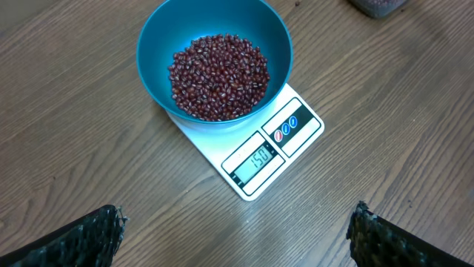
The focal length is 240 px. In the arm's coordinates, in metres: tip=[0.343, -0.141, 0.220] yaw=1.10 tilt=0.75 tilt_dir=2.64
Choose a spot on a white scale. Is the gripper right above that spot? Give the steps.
White scale: pixel (250, 147)
Where the gripper would land: (232, 210)
Offset right in the image ≈ 0.022 m
Offset up in the image ≈ 0.078 m
Image right, in the arm's axes = (cos(yaw), sin(yaw)) = (cos(1.10), sin(1.10)) = (0.454, 0.891)
Image up, in the arm's axes = (-sin(yaw), cos(yaw)) = (-0.891, 0.454)
Move = offset right × image right + offset up × image up = 0.022 × (0.454, 0.891) + 0.078 × (-0.891, 0.454) = (-0.060, 0.055) m
Goal = tip + move = (0.343, -0.141) + (-0.060, 0.055) = (0.283, -0.086) m
Distance to move = √((-0.060)² + 0.055²) = 0.081 m
Lined up (within 0.02 m)? 0.081 ≥ 0.02, so no
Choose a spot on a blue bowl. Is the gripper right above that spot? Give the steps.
Blue bowl: pixel (183, 21)
Where the gripper would land: (232, 210)
Offset right in the image ≈ -0.066 m
Offset up in the image ≈ 0.224 m
Image right, in the arm's axes = (cos(yaw), sin(yaw)) = (cos(1.10), sin(1.10)) = (0.454, 0.891)
Image up, in the arm's axes = (-sin(yaw), cos(yaw)) = (-0.891, 0.454)
Move = offset right × image right + offset up × image up = -0.066 × (0.454, 0.891) + 0.224 × (-0.891, 0.454) = (-0.230, 0.043) m
Goal = tip + move = (0.343, -0.141) + (-0.230, 0.043) = (0.113, -0.098) m
Distance to move = √((-0.230)² + 0.043²) = 0.234 m
Lined up (within 0.02 m)? 0.234 ≥ 0.02, so no
